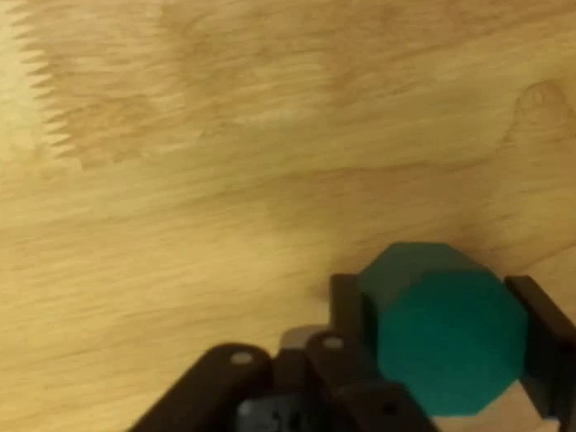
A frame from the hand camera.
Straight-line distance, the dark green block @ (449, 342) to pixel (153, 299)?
86 mm

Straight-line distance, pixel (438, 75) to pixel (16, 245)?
128 mm

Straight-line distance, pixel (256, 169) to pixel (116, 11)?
55 mm

